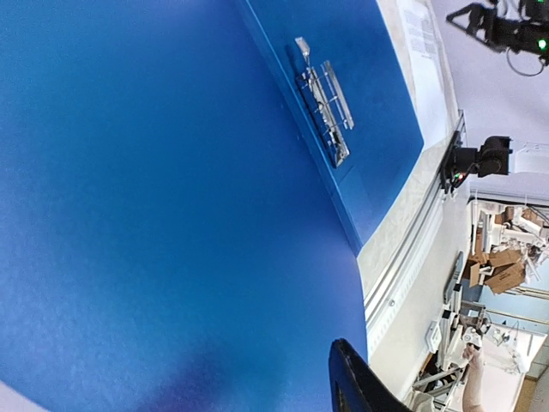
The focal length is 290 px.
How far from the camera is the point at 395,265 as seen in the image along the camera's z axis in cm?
41.9

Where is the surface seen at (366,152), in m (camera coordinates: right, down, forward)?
(0.110, -0.058, 0.327)

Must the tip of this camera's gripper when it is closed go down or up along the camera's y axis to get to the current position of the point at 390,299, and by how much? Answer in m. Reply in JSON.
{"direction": "down", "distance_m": 0.101}

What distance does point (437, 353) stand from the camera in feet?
2.803

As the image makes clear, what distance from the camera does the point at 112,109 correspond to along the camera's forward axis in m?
0.138

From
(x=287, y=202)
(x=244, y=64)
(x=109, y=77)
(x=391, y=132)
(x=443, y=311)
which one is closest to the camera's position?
(x=109, y=77)

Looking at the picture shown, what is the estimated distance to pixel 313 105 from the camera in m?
0.255

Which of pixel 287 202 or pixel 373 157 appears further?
pixel 373 157

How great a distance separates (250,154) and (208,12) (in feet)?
0.357

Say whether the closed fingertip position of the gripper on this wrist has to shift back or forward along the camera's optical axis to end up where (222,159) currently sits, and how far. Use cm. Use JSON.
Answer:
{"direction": "forward", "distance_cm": 9.7}

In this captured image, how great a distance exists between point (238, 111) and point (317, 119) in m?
0.092

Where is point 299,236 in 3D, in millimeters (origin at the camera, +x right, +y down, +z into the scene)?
(23, 29, 247)

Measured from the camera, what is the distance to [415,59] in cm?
43.2

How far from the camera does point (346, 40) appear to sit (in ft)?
0.942

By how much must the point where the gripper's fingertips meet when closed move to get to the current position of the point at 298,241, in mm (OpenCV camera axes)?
(21, -19, 152)

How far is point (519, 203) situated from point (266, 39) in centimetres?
94.1

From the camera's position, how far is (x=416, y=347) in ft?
1.942

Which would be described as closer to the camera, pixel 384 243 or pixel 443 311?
pixel 384 243

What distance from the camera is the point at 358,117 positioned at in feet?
1.018

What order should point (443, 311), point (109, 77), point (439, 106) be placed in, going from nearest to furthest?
1. point (109, 77)
2. point (439, 106)
3. point (443, 311)

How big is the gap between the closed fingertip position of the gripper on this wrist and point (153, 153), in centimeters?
12.3

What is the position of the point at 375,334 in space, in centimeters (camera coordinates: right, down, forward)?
(15.9, 20.4, 40.2)

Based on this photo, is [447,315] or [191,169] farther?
[447,315]

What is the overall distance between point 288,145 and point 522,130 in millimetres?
777

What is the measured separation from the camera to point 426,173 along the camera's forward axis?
19.00 inches

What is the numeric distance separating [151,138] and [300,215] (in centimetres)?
14.0

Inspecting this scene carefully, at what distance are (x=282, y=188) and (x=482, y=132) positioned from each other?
76.7 cm
